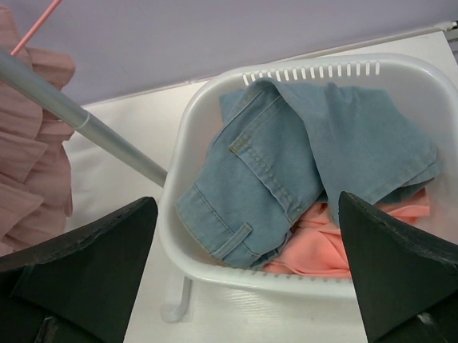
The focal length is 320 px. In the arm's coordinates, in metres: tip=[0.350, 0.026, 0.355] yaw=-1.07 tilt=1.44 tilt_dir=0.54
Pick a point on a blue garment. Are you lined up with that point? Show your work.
Blue garment: pixel (293, 142)
Going straight down, the gripper lands at: (304, 278)
Offset right in the picture ≈ 0.000 m
Offset up in the picture ≈ 0.152 m
Picture right, in the arm's axes = (cos(yaw), sin(yaw)) = (cos(-1.07), sin(-1.07)) = (0.480, -0.877)
Picture up, in the arm's axes = (-sin(yaw), cos(yaw)) = (0.877, 0.480)
Move = offset right × picture right + offset up × picture up = 0.000 × (0.480, -0.877) + 0.152 × (0.877, 0.480) = (0.133, 0.073) m
Goal = tip + move = (0.350, 0.026) + (0.133, 0.073) = (0.483, 0.099) m
Length of the move = √(0.133² + 0.073²) = 0.152 m
Lined up (within 0.02 m)? 0.152 ≥ 0.02, so no
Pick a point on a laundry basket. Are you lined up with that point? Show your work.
Laundry basket: pixel (420, 89)
Going straight down, the gripper lands at: (304, 278)
Offset right in the picture ≈ 0.155 m
Offset up in the picture ≈ 0.209 m
Picture right, in the arm's axes = (cos(yaw), sin(yaw)) = (cos(-1.07), sin(-1.07)) = (0.480, -0.877)
Picture up, in the arm's axes = (-sin(yaw), cos(yaw)) = (0.877, 0.480)
Move = offset right × picture right + offset up × picture up = 0.155 × (0.480, -0.877) + 0.209 × (0.877, 0.480) = (0.258, -0.036) m
Goal = tip + move = (0.350, 0.026) + (0.258, -0.036) = (0.608, -0.010) m
Length of the move = √(0.258² + (-0.036)²) = 0.260 m
Lined up (within 0.02 m)? 0.260 ≥ 0.02, so no
